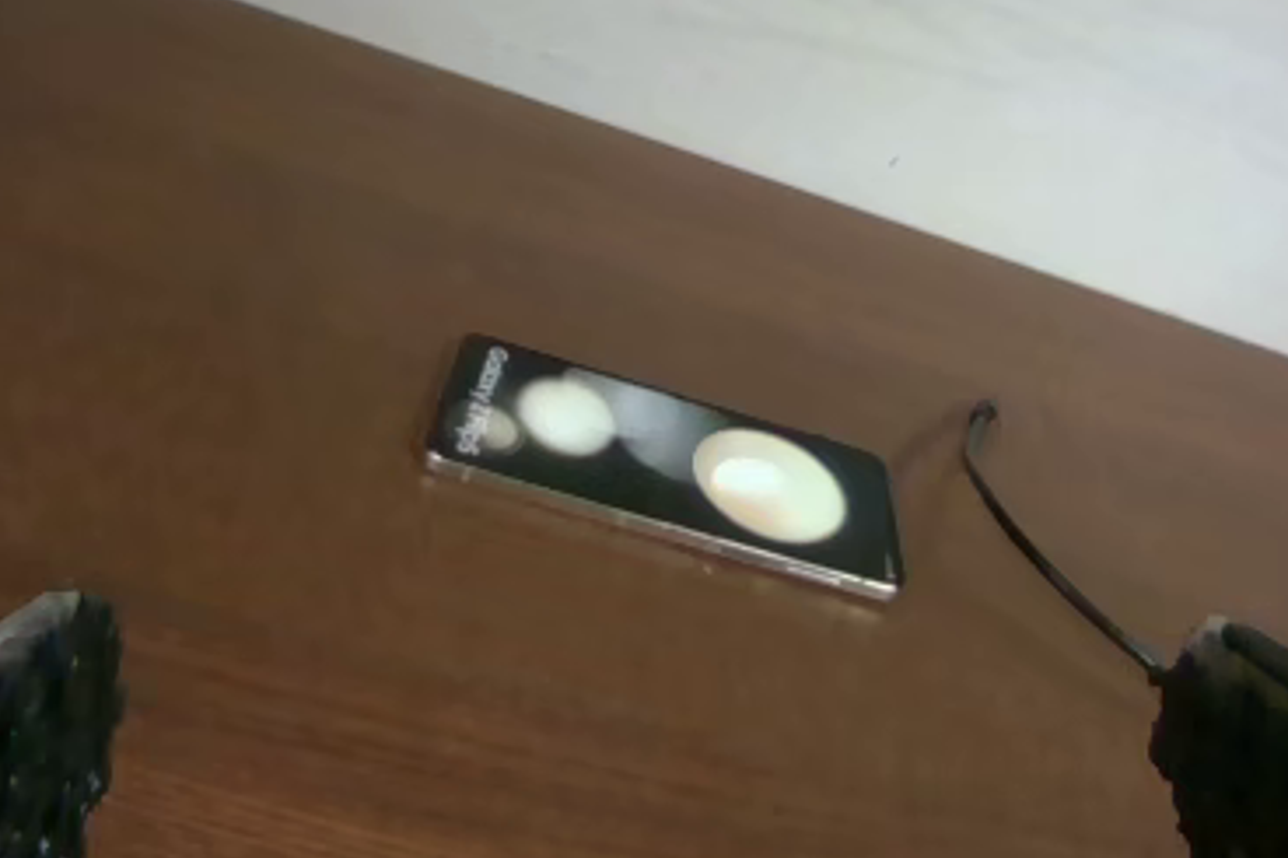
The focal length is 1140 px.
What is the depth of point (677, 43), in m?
0.61
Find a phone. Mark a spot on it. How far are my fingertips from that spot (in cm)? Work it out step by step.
Where the fingertips would meet: at (652, 678), depth ≈ 9.5 cm
Phone: at (736, 485), depth ≈ 39.3 cm
Forward = object depth − fingertip depth = 39.3 − 9.5 = 29.8 cm
Right of the fingertips ≈ 2.6 cm
Down from the fingertips ≈ 3.8 cm
Total distance = √(forward² + right² + down²) = √(29.8² + 2.6² + 3.8²) = 30.2 cm
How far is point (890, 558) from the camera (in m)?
0.39
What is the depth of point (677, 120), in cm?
63.3
